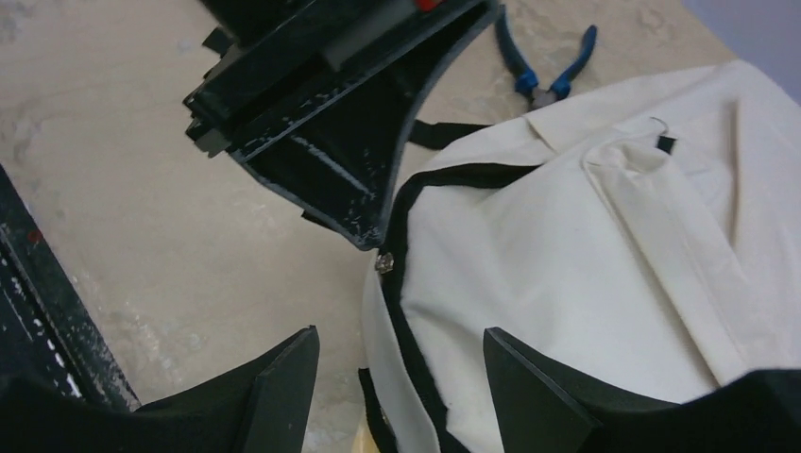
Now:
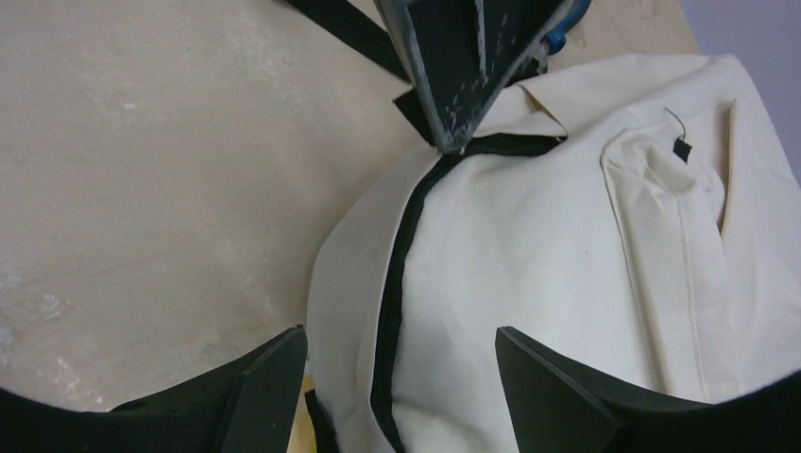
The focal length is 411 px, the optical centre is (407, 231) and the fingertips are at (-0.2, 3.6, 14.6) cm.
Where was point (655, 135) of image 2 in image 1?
[637, 138]
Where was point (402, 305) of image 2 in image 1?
[408, 321]
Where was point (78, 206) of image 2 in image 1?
[209, 273]
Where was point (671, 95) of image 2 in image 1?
[660, 104]
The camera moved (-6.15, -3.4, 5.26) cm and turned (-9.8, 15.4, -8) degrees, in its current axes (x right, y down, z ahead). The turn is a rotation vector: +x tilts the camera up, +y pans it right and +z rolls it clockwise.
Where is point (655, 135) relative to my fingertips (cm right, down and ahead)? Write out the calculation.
Match in image 1: (637, 138)
Lens distortion: small
Corrected for the turn = (637, 138) rotated by (9.8, -15.4, 8) degrees = (529, 99)
Disparity in x = 529 − 655 = -126 px
Pixels from centre = 529 − 407 = 122 px
Depth = (focal length × move right − pixels from centre × move ahead) / disparity = (411 × (-6.15) − 122 × 5.26) / (-126) = (-2527.65 − 641.72) / (-126) = -3169.37 / (-126) = 25.2 cm
Right of the camera = (x − centre x) × depth / focal length = (655 − 407) × 25.2 / 411 = 15.2 cm
Down from the camera = (y − centre y) × depth / focal length = (135 − 231) × 25.2 / 411 = -5.9 cm
Offset = (right, down, depth) − fingertips = (15.2, -5.9, 25.2) − (-0.2, 3.6, 14.6) = (15.4, -9.5, 10.6) cm
Between the fingers? no
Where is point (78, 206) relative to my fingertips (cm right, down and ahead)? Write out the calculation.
Match in image 1: (209, 273)
Lens distortion: small
Corrected for the turn = (209, 273) rotated by (9.8, -15.4, 8) degrees = (48, 161)
Disparity in y = 161 − 206 = -45 px
Pixels from centre = 161 − 231 = -70 px
Depth = (focal length × move down − pixels from centre × move ahead) / disparity = (411 × (-3.4) − (-70) × 5.26) / (-45) = (-1397.4 − (-368.2)) / (-45) = -1029.2 / (-45) = 22.9 cm
Right of the camera ≈ -18.6 cm
Down from the camera ≈ -1.5 cm
Offset = (right, down, depth) − fingertips = (-18.6, -1.5, 22.9) − (-0.2, 3.6, 14.6) = (-18.4, -5.1, 8.3) cm
Between the fingers? no
